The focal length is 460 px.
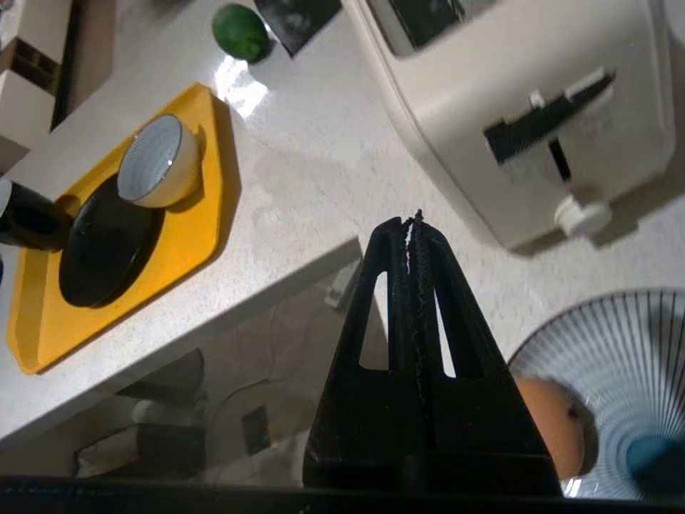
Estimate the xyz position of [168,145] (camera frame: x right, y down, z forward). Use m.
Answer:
(-0.216, -0.139, 0.581)

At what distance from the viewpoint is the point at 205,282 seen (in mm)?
510

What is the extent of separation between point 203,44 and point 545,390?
68.8cm

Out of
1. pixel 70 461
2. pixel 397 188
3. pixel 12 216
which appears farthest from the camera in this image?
pixel 70 461

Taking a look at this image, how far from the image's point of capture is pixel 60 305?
26.42 inches

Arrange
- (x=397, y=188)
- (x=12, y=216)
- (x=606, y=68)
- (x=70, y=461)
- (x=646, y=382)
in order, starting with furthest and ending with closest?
(x=70, y=461) → (x=12, y=216) → (x=397, y=188) → (x=646, y=382) → (x=606, y=68)

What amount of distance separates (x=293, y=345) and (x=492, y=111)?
1.410 meters

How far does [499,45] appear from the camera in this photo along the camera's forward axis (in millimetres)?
192

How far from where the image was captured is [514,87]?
7.53 inches

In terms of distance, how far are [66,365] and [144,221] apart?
213mm

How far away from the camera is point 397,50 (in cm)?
23.6

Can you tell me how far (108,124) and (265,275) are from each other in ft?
1.681

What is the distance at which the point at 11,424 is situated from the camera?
0.627m

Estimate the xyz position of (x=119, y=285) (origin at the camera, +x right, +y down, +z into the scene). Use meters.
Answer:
(-0.280, 0.035, 0.587)

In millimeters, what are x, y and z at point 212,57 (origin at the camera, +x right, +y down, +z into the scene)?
(-189, -291, 676)

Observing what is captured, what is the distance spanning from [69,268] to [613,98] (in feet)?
2.233

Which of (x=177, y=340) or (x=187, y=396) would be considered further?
(x=187, y=396)

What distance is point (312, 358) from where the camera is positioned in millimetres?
1471

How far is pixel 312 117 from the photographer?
19.86 inches

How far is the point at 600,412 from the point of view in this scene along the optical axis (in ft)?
0.837

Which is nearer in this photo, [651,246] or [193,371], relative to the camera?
[651,246]

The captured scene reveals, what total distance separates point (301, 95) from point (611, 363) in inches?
16.56

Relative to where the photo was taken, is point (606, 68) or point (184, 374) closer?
point (606, 68)
